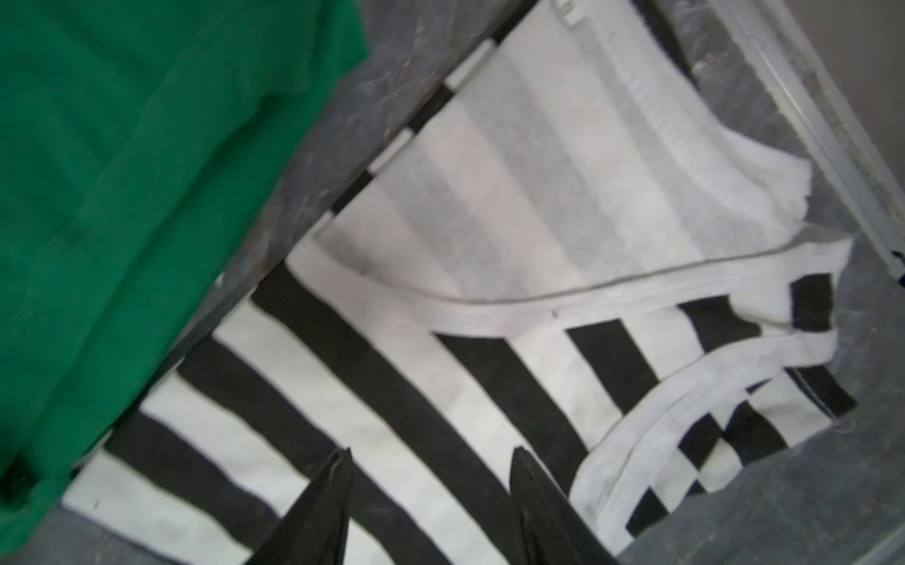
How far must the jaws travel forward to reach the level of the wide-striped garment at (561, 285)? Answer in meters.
0.049

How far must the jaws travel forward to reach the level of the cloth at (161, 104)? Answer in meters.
0.049

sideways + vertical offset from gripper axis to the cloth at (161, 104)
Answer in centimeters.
8.8 left; 9.0 up

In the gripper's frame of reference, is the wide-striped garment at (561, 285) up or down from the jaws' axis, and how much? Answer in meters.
0.031 up

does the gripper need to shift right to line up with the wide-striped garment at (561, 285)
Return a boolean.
true

